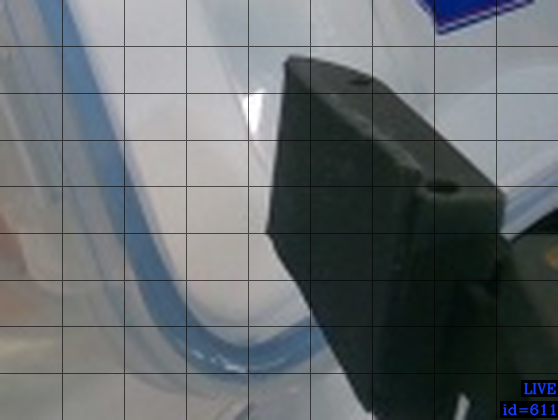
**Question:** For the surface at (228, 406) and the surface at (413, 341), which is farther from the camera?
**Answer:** The more distant is the surface at (228, 406).

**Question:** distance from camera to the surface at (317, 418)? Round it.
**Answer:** 46 cm.

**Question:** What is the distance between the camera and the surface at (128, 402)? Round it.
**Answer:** Roughly 38 cm.

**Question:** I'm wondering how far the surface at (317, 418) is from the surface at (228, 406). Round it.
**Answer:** They're about 6 cm apart.

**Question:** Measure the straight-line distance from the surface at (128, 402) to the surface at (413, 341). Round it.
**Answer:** My estimate is 32 cm.

